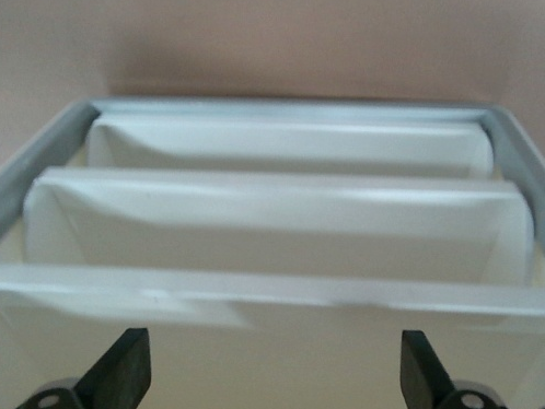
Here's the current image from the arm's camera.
Give a pixel on any drawer, and its distance along the optical axis in mm. (267, 293), 166 millimetres
